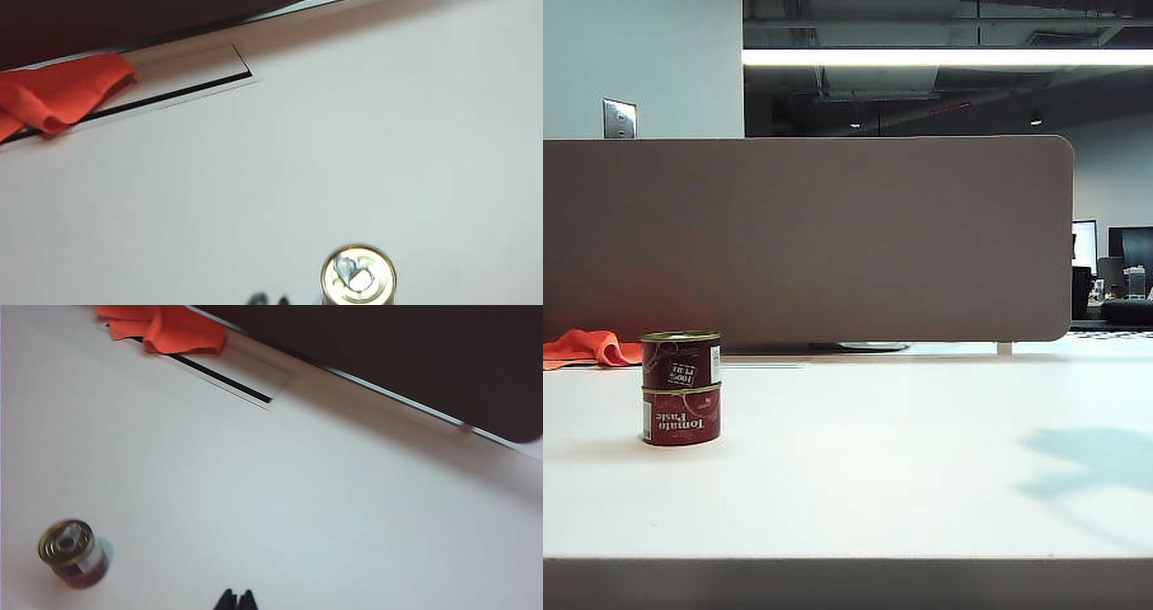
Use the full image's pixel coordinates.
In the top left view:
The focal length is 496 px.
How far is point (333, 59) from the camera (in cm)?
69.7
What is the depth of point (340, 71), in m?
0.673
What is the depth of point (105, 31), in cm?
67.9
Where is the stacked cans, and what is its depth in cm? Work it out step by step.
Pixel: (357, 299)
Endpoints: (320, 301), (394, 301)
Span in the image = 394 - 320 = 74 px
Actual span ≈ 5.2 cm
Distance from the camera = focal length · actual span / span in the image = 496 · 5.2 / 74 = 34.9 cm
